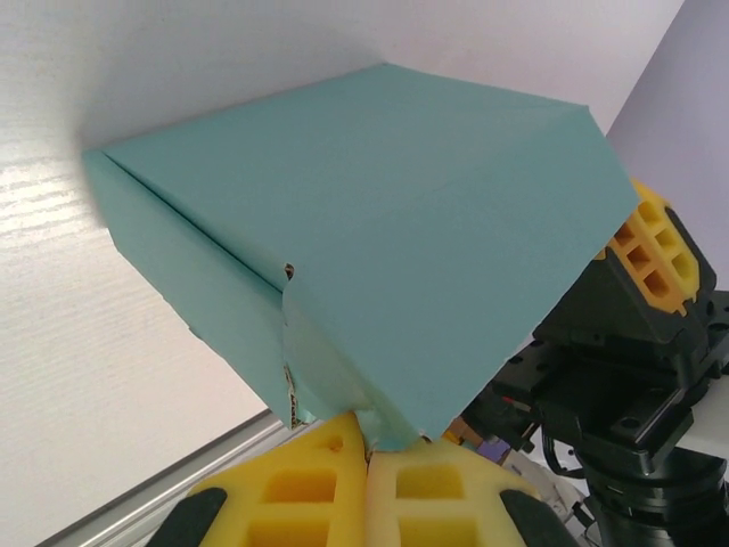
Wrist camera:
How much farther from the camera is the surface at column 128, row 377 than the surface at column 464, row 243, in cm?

11.4cm.

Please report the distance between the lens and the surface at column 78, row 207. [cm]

15.4cm.

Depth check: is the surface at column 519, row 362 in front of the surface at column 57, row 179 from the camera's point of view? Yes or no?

No.

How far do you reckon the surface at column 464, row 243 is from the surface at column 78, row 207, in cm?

13.3cm.

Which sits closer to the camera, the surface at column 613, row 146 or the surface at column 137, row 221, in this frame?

The surface at column 137, row 221.

